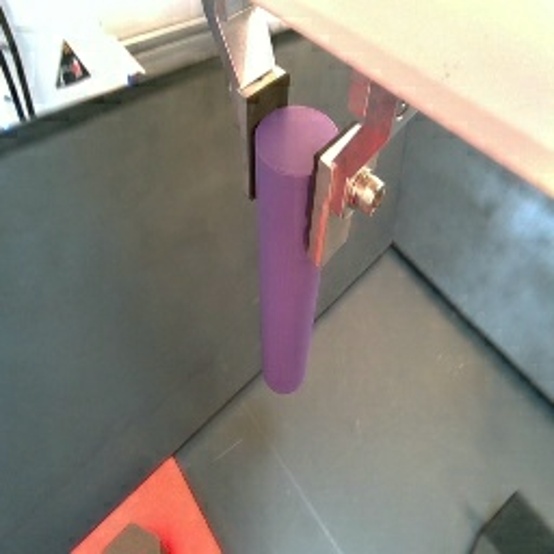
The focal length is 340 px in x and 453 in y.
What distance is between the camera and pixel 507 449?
332 millimetres

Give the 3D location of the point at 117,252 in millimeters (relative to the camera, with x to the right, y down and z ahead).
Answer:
(-116, -16, 256)

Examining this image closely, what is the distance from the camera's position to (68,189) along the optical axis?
235 millimetres

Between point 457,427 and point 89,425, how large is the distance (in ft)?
1.101

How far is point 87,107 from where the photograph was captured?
245 millimetres

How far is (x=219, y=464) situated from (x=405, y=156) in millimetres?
354

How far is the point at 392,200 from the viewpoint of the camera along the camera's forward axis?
0.435m

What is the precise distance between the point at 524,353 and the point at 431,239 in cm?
13.6

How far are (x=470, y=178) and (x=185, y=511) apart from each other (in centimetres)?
38.8

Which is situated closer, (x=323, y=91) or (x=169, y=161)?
(x=169, y=161)

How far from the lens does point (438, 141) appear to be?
16.00 inches

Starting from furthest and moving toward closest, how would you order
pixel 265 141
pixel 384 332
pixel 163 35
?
pixel 163 35
pixel 384 332
pixel 265 141

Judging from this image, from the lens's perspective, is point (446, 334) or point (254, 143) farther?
point (446, 334)

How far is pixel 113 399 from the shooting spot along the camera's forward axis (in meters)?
0.260

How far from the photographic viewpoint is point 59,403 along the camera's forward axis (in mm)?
240

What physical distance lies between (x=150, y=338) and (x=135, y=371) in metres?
0.022

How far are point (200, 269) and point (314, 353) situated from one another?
0.143 meters

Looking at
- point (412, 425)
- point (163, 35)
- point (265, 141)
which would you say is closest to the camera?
point (265, 141)

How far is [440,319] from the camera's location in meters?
0.400

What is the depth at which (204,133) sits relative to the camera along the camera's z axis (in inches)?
11.39

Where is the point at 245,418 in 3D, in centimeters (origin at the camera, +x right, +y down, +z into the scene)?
(-2.3, 9.9, 31.9)

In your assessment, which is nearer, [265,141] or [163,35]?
[265,141]

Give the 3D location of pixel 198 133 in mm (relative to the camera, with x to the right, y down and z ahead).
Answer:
(-61, -93, 286)
